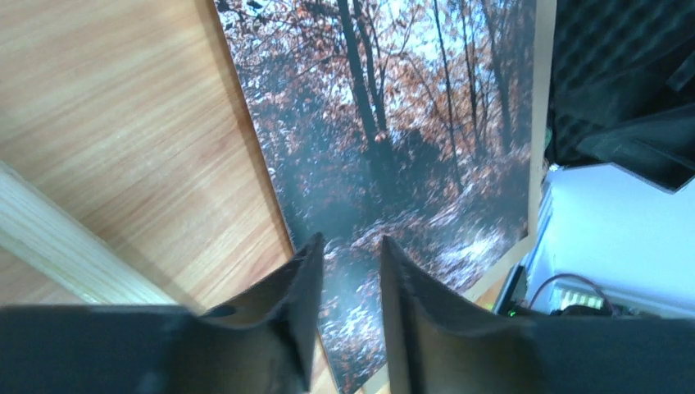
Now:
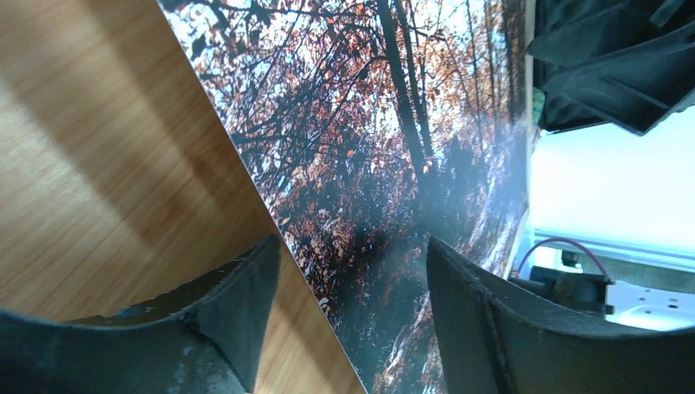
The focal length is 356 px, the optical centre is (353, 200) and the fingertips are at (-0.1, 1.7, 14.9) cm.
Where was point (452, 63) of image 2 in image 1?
[418, 77]
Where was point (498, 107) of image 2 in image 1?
[482, 127]
